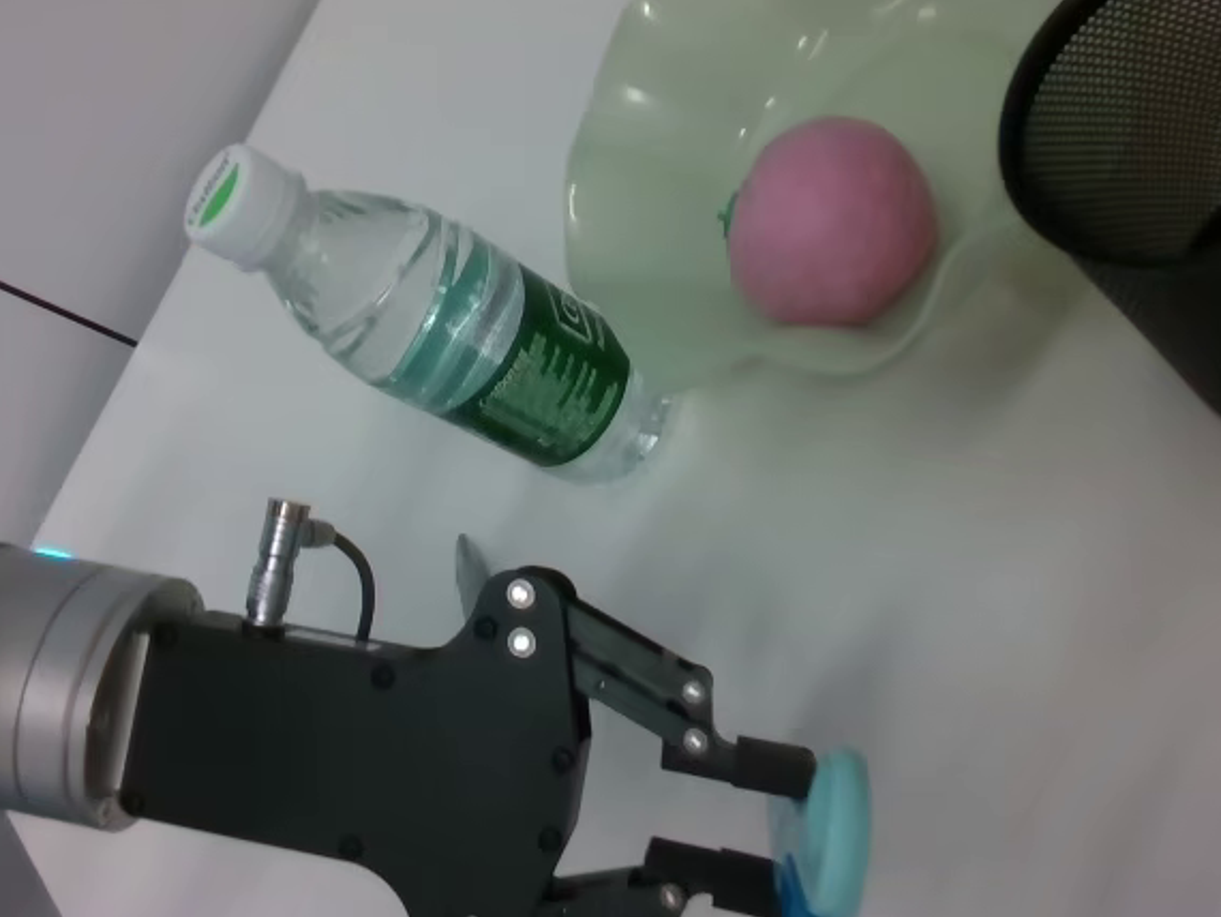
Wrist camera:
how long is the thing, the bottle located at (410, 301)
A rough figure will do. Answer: around 18 cm
